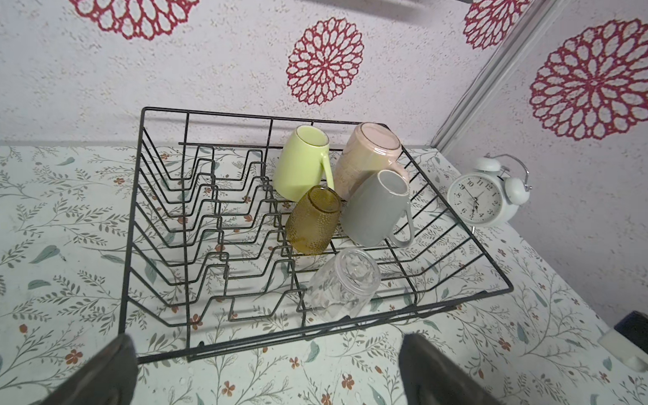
From the camera's viewpoint, the farther of the spot at pixel (515, 86) and the spot at pixel (162, 4) is the spot at pixel (515, 86).
From where the picture was taken, the white alarm clock @ (481, 199) is about 24.8 inches away.
The spot at pixel (351, 58) is at a depth of 23.6 inches.
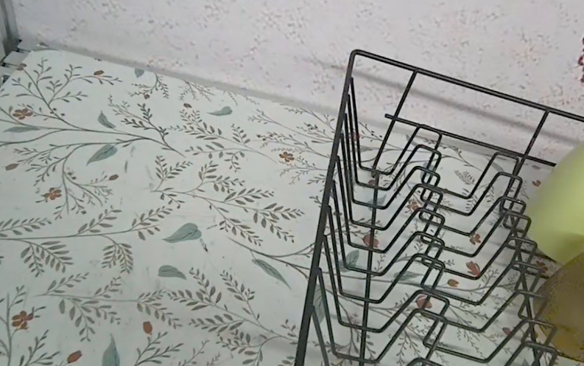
From the camera's viewpoint, the farther of the spot at pixel (118, 97) and the spot at pixel (149, 237) is the spot at pixel (118, 97).
From where the picture was taken, the spot at pixel (535, 329) is about 17.2 inches away.
The spot at pixel (479, 217) is at a depth of 20.7 inches.
